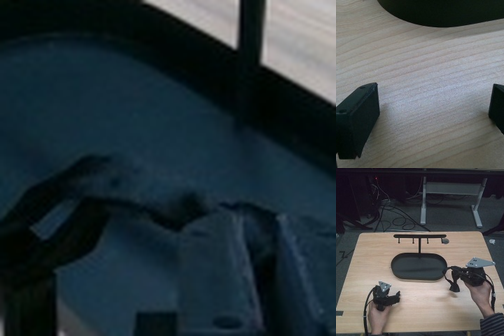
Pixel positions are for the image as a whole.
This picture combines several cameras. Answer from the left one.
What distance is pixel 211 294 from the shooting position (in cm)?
8.4

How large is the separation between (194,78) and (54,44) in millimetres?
87

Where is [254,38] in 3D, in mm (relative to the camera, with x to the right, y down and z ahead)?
(39, -57, 326)

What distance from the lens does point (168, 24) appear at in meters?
0.389

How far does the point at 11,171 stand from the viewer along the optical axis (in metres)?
0.346

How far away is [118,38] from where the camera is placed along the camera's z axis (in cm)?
42.1

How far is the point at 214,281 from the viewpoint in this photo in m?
0.088

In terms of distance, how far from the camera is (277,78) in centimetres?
34.4

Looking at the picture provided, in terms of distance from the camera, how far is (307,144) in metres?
0.347

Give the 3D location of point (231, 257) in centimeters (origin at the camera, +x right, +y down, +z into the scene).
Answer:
(0.8, 1.2, 9.4)

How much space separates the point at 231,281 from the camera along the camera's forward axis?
8.7cm

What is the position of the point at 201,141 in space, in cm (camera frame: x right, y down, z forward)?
(1.7, -1.2, 35.7)

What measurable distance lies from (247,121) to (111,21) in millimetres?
108

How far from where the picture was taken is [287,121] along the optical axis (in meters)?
0.352
